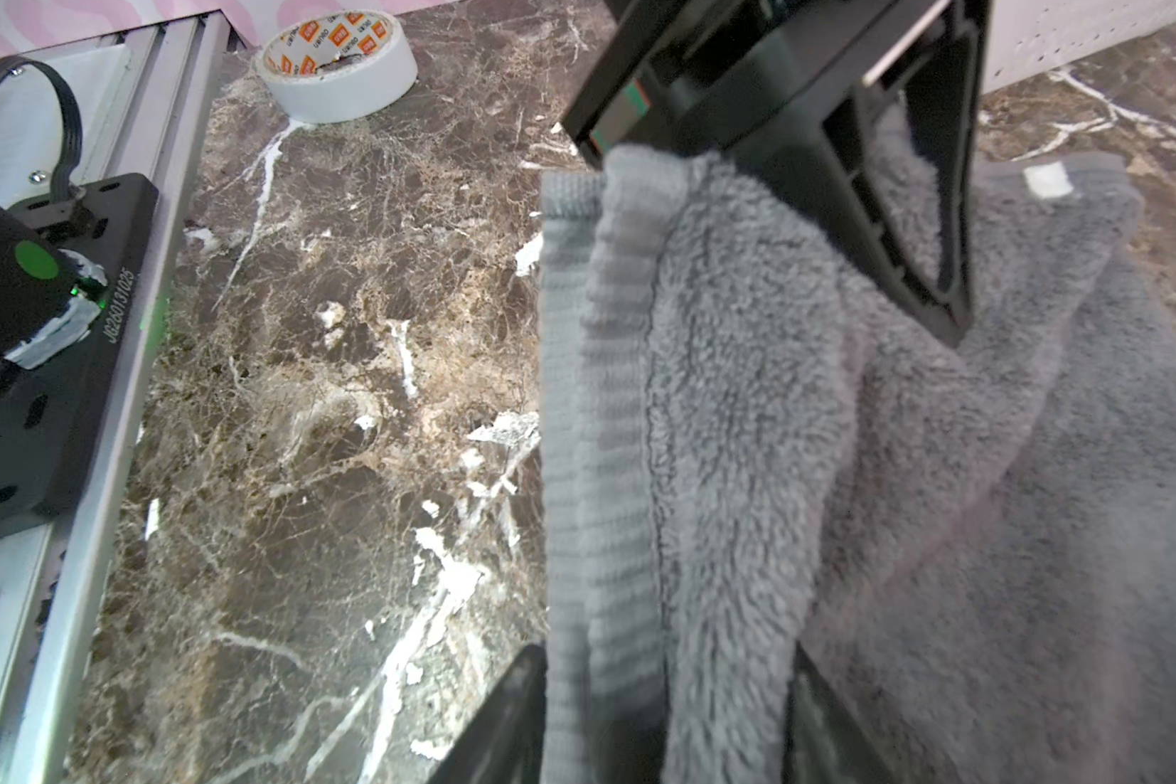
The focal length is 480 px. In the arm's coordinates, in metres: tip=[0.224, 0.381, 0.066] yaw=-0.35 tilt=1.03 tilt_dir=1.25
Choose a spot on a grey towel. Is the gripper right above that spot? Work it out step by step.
Grey towel: pixel (1012, 536)
Spot straight below the gripper: (650, 668)
Offset right in the image ≈ 0.102 m
Offset up in the image ≈ 0.032 m
Image right, in the arm's axes = (cos(yaw), sin(yaw)) = (cos(-0.35), sin(-0.35)) = (0.939, -0.343)
Image up, in the arm's axes = (-sin(yaw), cos(yaw)) = (0.343, 0.939)
Move = offset right × image right + offset up × image up = 0.102 × (0.939, -0.343) + 0.032 × (0.343, 0.939) = (0.107, -0.005) m
Goal = tip + move = (0.224, 0.381) + (0.107, -0.005) = (0.331, 0.376) m
Distance to move = √(0.107² + (-0.005)²) = 0.107 m
Lined up (within 0.02 m)? 0.107 ≥ 0.02, so no
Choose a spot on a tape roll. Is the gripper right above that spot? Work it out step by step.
Tape roll: pixel (349, 67)
Spot straight below the gripper: (650, 668)
Offset right in the image ≈ -0.184 m
Offset up in the image ≈ 0.309 m
Image right, in the arm's axes = (cos(yaw), sin(yaw)) = (cos(-0.35), sin(-0.35)) = (0.939, -0.343)
Image up, in the arm's axes = (-sin(yaw), cos(yaw)) = (0.343, 0.939)
Move = offset right × image right + offset up × image up = -0.184 × (0.939, -0.343) + 0.309 × (0.343, 0.939) = (-0.067, 0.353) m
Goal = tip + move = (0.224, 0.381) + (-0.067, 0.353) = (0.157, 0.734) m
Distance to move = √((-0.067)² + 0.353²) = 0.359 m
Lined up (within 0.02 m)? 0.359 ≥ 0.02, so no
